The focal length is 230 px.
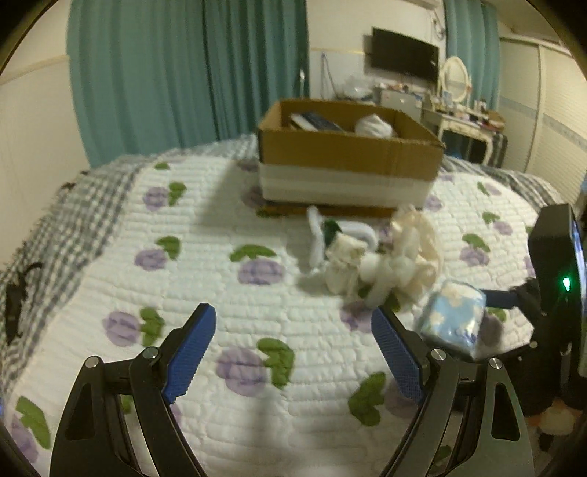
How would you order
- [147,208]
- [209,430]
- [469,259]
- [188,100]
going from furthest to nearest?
[188,100] → [147,208] → [469,259] → [209,430]

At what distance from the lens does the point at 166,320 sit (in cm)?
19.0

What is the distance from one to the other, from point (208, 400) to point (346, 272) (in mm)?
170

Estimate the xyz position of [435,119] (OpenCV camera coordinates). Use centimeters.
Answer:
(131.6, -115.2, 150.5)

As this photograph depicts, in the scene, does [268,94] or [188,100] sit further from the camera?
[268,94]

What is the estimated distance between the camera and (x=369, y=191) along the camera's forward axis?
0.800 feet

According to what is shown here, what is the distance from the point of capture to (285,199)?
0.860 feet

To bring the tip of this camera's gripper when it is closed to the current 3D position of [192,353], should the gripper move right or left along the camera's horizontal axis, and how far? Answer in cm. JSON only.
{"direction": "left", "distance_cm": 4.3}

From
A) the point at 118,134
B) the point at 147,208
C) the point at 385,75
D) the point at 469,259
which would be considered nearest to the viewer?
the point at 469,259

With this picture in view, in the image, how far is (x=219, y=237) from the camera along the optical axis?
0.887ft

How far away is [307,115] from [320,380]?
340 mm

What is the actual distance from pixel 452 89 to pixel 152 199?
8.781 ft

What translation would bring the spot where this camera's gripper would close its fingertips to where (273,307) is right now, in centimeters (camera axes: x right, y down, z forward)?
(-1.6, 2.3, 7.8)

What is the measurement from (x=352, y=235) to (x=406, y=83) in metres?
2.28

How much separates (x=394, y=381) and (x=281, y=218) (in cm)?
22.5

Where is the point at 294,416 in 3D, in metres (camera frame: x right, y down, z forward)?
(0.003, 0.132, 0.139)

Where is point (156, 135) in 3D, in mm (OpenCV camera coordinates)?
(-765, -626, 1003)

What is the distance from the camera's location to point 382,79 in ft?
5.10

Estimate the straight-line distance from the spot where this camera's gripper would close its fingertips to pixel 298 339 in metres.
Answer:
0.07

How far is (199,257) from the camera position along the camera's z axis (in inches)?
9.88

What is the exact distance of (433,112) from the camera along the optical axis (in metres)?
1.50

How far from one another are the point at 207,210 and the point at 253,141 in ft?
0.89

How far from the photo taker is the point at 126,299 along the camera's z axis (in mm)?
192

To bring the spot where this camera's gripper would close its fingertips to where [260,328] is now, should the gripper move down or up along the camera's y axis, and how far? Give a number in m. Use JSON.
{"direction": "down", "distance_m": 0.039}

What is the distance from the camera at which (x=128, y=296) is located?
0.640 feet

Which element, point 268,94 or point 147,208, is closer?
point 147,208

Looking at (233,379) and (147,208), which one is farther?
(147,208)
